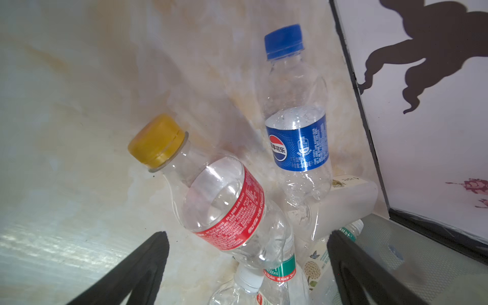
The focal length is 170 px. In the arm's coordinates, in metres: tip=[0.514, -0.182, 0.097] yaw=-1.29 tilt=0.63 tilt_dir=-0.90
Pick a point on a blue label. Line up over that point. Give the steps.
Blue label: pixel (299, 146)
Spot straight below the gripper: (226, 221)
Error right in the image ≈ 0.077 m
Error up in the image ≈ 0.035 m
Image right, in the arm's axes = (cos(yaw), sin(yaw)) = (cos(-1.29), sin(-1.29)) = (0.277, -0.961)
Image up, in the arm's axes = (-sin(yaw), cos(yaw)) = (0.961, 0.277)
Move = error right × image right + error up × image up = 0.077 × (0.277, -0.961) + 0.035 × (0.961, 0.277) = (0.055, -0.064) m
Target = tip + move = (0.514, -0.182) + (0.055, -0.064) = (0.569, -0.246) m
Length of the move = √(0.055² + (-0.064)²) = 0.084 m
Lined up before moving (within 0.02 m)? 0.084 ≥ 0.02, so no
